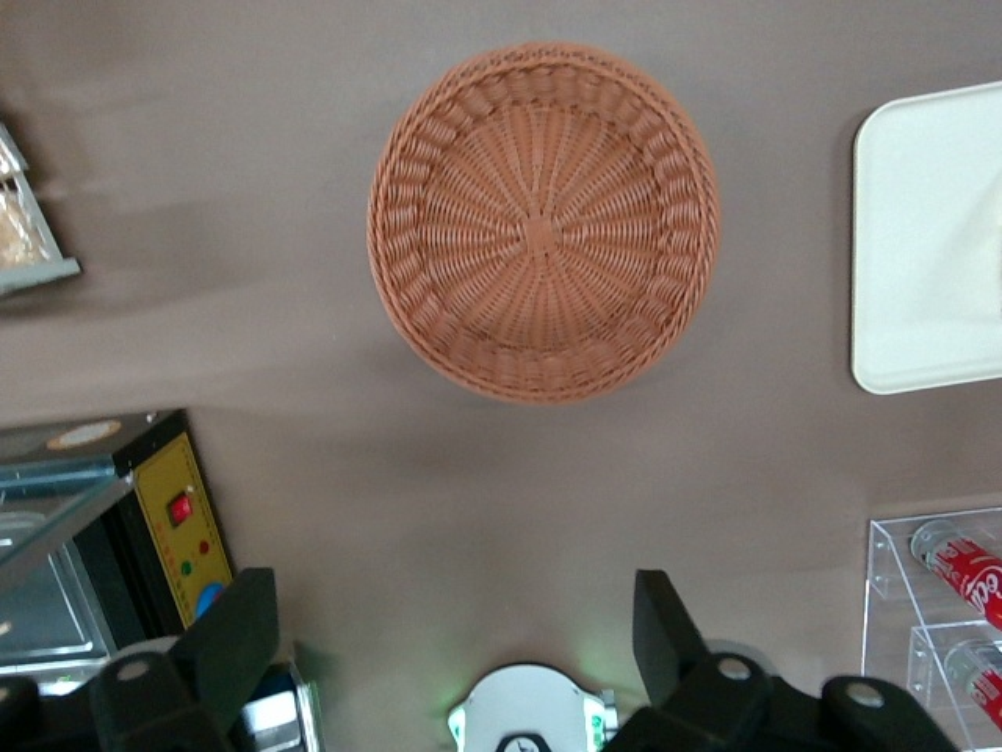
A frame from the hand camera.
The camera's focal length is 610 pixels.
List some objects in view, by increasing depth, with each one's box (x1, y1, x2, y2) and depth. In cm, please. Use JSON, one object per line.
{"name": "toaster oven", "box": [0, 410, 232, 694], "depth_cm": 50.5}
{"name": "round wicker basket", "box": [368, 42, 719, 403], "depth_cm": 54.0}
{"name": "white rectangular tray", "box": [852, 83, 1002, 395], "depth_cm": 55.7}
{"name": "red soda can", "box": [910, 520, 1002, 630], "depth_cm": 56.2}
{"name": "clear acrylic rack", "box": [861, 508, 1002, 752], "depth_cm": 68.1}

